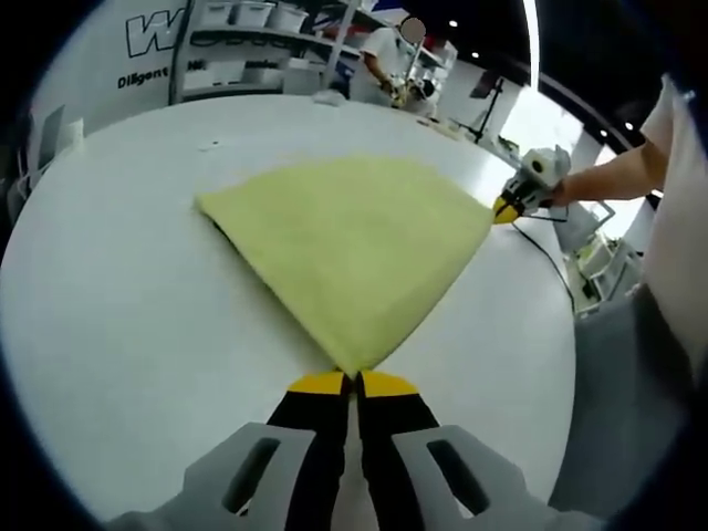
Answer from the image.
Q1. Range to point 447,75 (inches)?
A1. 139.9 in

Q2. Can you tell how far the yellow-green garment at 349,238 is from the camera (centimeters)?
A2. 19.6 cm

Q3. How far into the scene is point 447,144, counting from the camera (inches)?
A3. 33.6 in

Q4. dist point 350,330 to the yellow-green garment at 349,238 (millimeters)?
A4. 84 mm

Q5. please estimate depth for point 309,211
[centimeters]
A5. 20.7 cm

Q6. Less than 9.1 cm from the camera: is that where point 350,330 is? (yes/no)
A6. No

